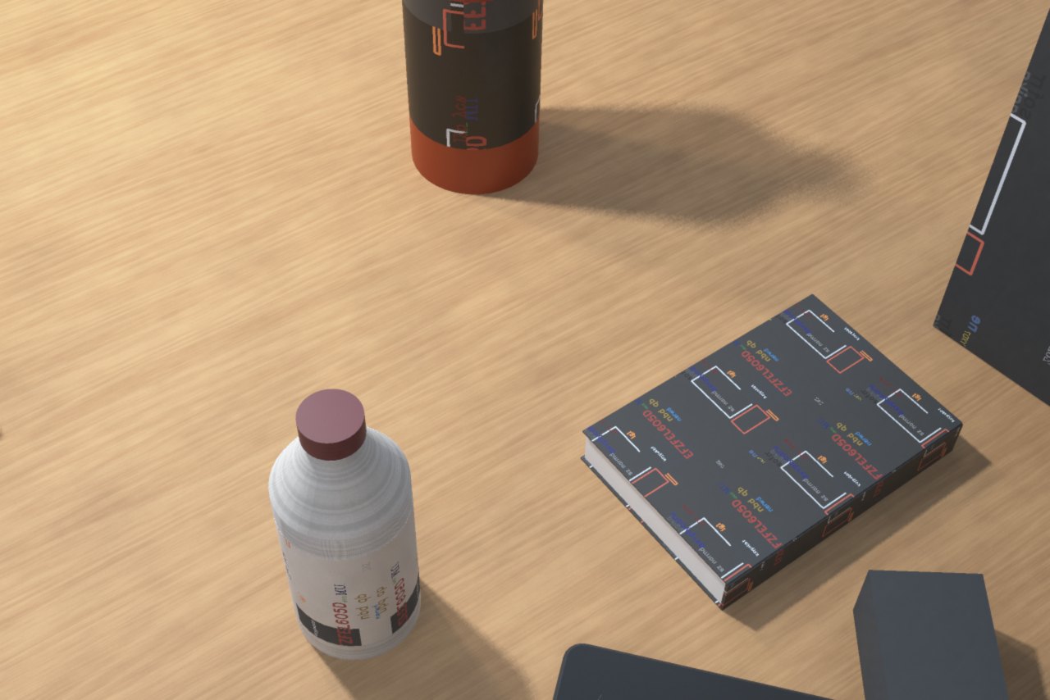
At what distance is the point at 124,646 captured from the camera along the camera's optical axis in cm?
71.2

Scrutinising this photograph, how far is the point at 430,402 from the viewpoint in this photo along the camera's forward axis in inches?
32.19

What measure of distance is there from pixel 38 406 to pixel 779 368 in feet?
1.42

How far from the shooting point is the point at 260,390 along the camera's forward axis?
821 millimetres

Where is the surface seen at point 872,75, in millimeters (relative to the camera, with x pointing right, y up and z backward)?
(256, 202, -1019)

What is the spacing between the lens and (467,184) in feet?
3.03

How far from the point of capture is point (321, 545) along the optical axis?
0.63 metres

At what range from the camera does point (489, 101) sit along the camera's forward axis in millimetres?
871

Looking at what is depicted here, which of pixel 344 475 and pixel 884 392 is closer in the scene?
pixel 344 475

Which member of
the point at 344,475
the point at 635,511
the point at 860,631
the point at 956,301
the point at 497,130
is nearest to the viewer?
the point at 344,475

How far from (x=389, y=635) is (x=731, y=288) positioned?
32.5 cm

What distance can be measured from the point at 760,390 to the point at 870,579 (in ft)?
0.45

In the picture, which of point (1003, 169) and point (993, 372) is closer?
point (1003, 169)

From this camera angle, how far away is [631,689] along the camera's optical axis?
69.2 cm

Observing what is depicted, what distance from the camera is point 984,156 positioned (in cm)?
96.4

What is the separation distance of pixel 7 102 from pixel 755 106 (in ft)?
1.75

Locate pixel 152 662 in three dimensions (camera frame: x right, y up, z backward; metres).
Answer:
(-0.190, -0.160, -0.707)

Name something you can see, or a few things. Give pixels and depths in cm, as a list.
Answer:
- bottle [346, 529]: 62.1 cm
